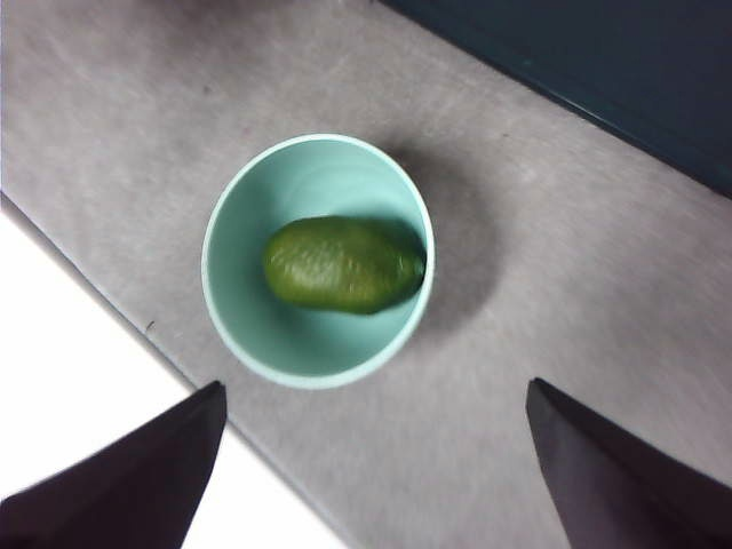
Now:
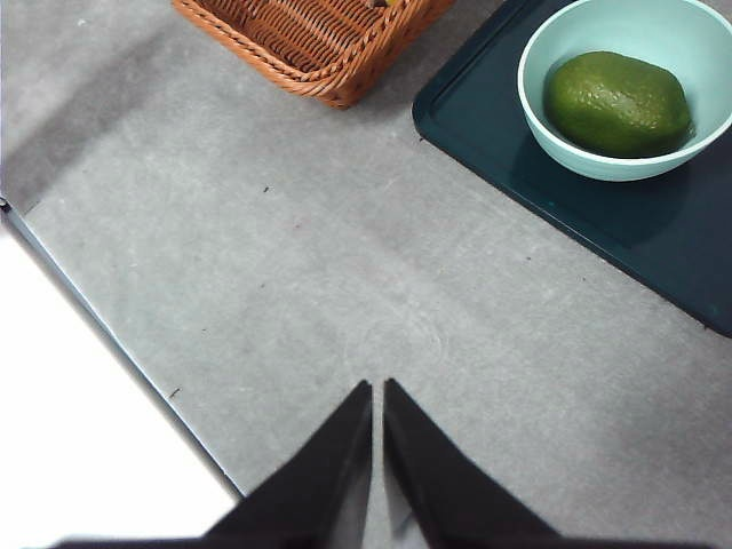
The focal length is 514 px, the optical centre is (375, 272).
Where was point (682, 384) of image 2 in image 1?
[683, 264]
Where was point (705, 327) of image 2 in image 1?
[713, 194]
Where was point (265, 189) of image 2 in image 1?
[206, 90]
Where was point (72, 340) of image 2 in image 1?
[46, 281]
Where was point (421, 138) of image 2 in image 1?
[372, 1]
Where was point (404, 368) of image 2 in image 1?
hidden
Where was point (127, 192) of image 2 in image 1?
[66, 115]
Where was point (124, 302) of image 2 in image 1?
[85, 236]
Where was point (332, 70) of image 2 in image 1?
out of view
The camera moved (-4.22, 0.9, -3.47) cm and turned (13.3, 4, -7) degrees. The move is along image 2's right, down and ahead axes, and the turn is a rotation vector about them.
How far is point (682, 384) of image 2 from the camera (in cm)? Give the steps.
Same point in image 1: (683, 264)
Lens distortion: small
Corrected for the turn = (683, 264) rotated by (-13.3, -4, 7) degrees = (636, 419)
Parallax in x = 636 - 682 = -46 px
Pixels from centre = 636 - 375 = 261 px
Depth = (focal length * move right - pixels from centre * move ahead) / parallax = (514 * (-4.22) - 261 * (-3.47)) / (-46) = (-2169.08 - (-905.67)) / (-46) = -1263.41 / (-46) = 27.5 cm
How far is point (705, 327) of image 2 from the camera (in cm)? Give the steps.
Same point in image 1: (713, 194)
Lens distortion: small
Corrected for the turn = (713, 194) rotated by (-13.3, -4, 7) degrees = (664, 352)
Parallax in x = 664 - 705 = -41 px
Pixels from centre = 664 - 375 = 289 px
Depth = (focal length * move right - pixels from centre * move ahead) / parallax = (514 * (-4.22) - 289 * (-3.47)) / (-41) = (-2169.08 - (-1002.83)) / (-41) = -1166.25 / (-41) = 28.4 cm
